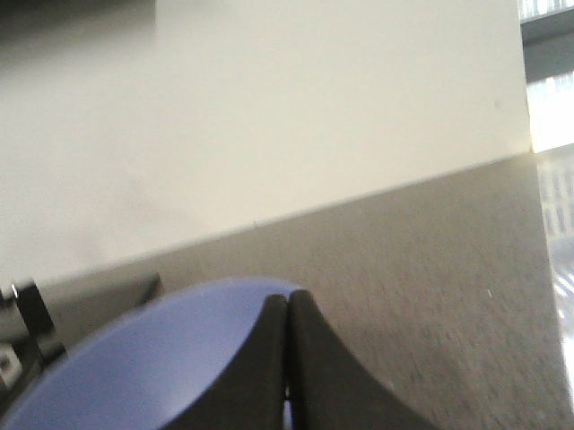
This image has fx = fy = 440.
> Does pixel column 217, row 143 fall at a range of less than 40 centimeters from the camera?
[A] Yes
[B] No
B
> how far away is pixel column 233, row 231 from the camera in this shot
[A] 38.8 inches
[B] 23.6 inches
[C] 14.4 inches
B
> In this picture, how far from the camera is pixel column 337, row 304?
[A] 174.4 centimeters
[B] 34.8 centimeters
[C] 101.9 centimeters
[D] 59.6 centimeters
B
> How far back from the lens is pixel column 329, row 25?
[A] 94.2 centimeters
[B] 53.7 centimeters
B
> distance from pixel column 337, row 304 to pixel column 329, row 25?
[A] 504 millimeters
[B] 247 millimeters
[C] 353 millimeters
C
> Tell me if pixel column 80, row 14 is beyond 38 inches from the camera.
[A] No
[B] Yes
A
